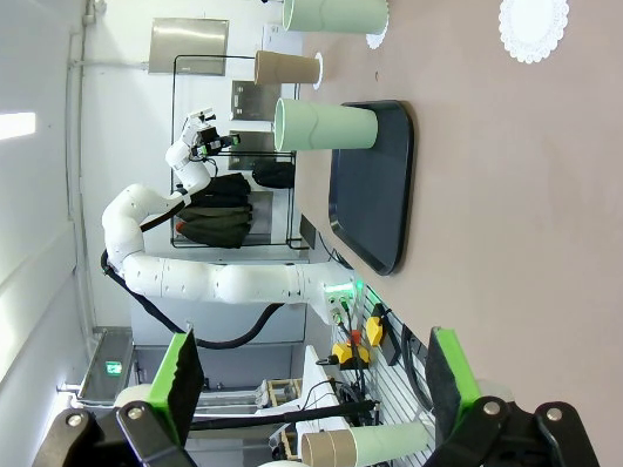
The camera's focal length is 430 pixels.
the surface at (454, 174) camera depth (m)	0.47
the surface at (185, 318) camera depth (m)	4.46
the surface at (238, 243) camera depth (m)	4.41
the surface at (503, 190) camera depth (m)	0.38
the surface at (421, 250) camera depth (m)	0.55
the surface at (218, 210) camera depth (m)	4.22
